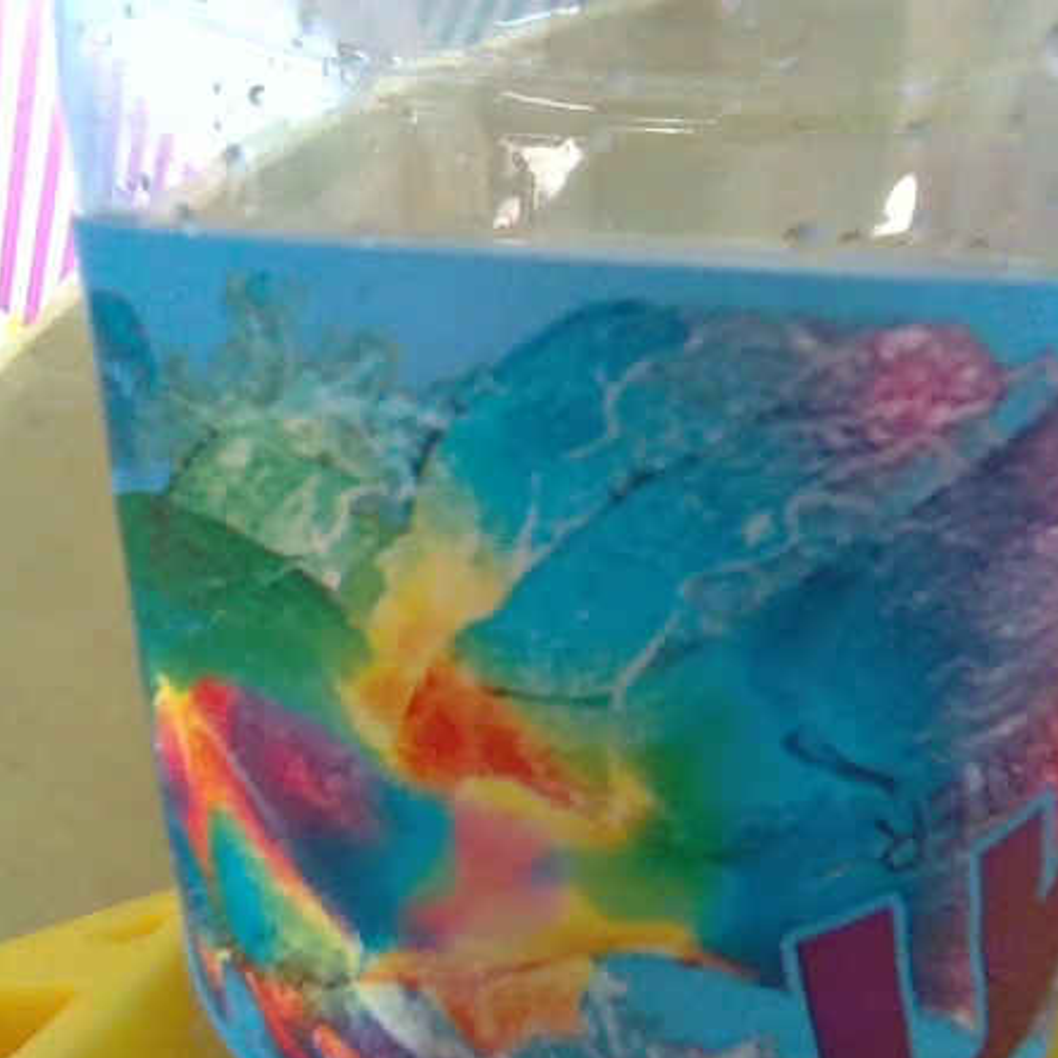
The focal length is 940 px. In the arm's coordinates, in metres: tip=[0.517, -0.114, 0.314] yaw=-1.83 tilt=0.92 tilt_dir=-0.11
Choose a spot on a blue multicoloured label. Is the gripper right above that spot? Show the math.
Blue multicoloured label: pixel (656, 670)
Spot straight below the gripper: (602, 928)
Error right in the picture: about 0.012 m
Error up in the picture: about 0.010 m
Picture right, in the arm's axes = (cos(yaw), sin(yaw)) = (cos(-1.83), sin(-1.83)) = (-0.256, -0.967)
Picture up, in the arm's axes = (-sin(yaw), cos(yaw)) = (0.967, -0.256)
Move = error right * picture right + error up * picture up = 0.012 * (-0.256, -0.967) + 0.010 * (0.967, -0.256) = (0.007, -0.014) m
New position = tip + move = (0.517, -0.114) + (0.007, -0.014) = (0.524, -0.128) m
Distance to move = sqrt(0.007^2 + (-0.014)^2) = 0.016 m
Lined up (within 0.02 m)? 0.016 < 0.02, so yes
